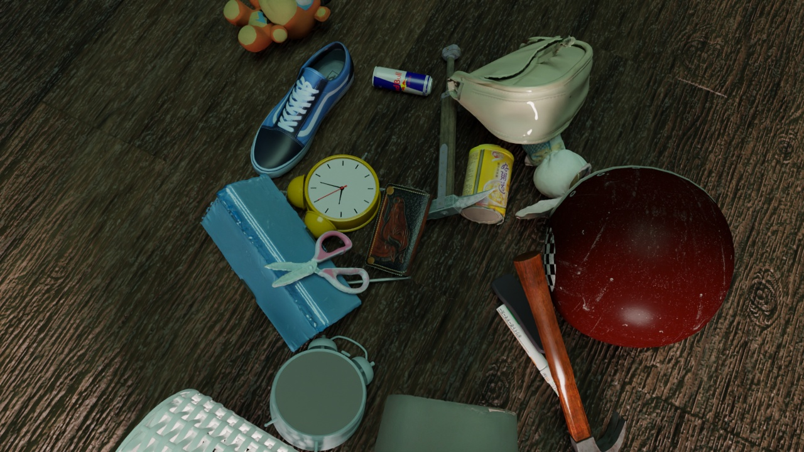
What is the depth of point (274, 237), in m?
0.751
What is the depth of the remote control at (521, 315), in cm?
80.0
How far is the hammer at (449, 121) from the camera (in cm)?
88.0
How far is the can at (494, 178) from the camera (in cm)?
84.5
